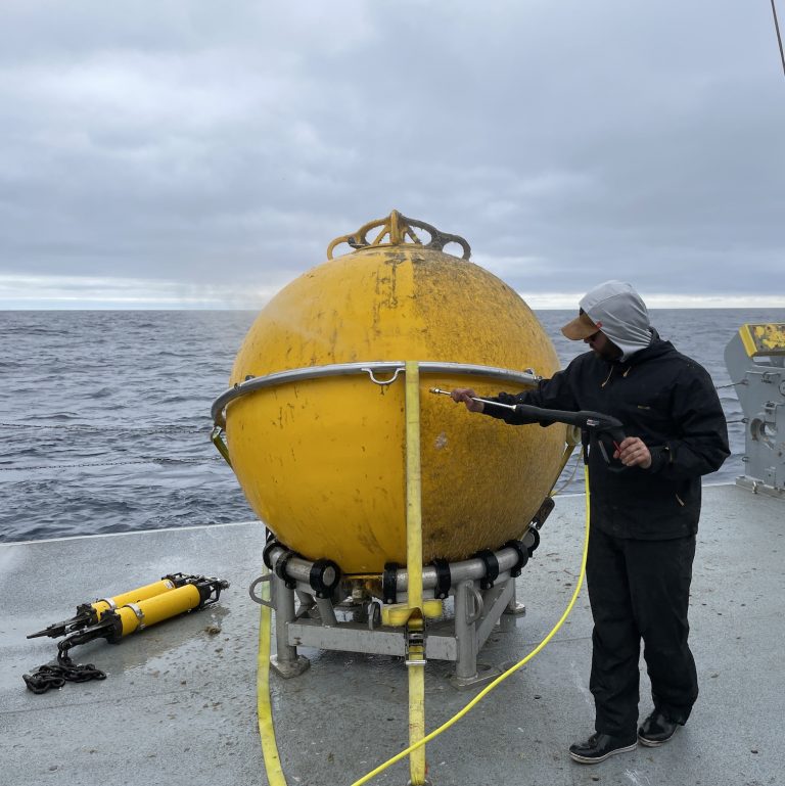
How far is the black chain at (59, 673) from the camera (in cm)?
335.7
